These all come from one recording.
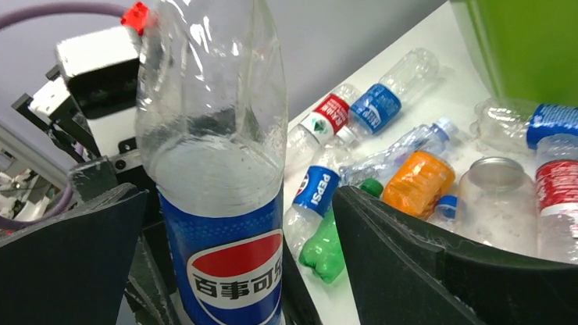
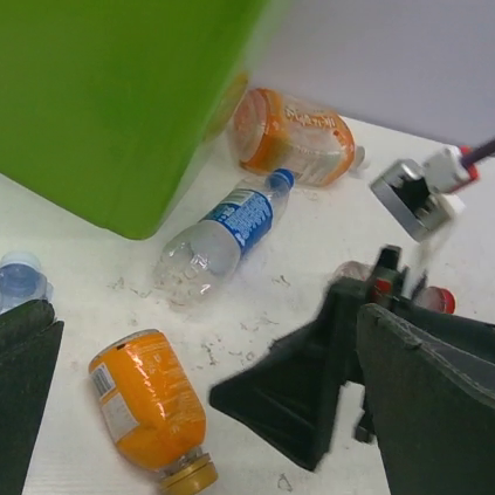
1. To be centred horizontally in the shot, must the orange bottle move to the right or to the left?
Right
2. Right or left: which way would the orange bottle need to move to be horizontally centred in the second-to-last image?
Left
